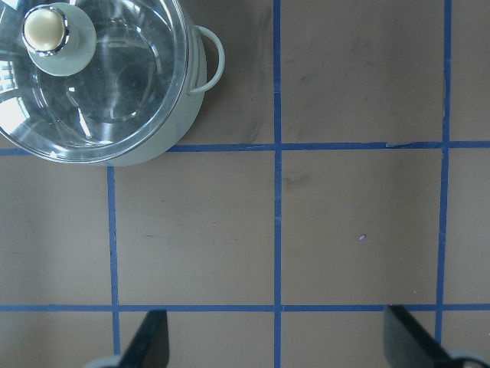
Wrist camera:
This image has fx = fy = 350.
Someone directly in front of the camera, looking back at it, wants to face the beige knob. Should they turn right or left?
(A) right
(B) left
A
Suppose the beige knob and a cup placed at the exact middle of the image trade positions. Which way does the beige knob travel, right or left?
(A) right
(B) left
A
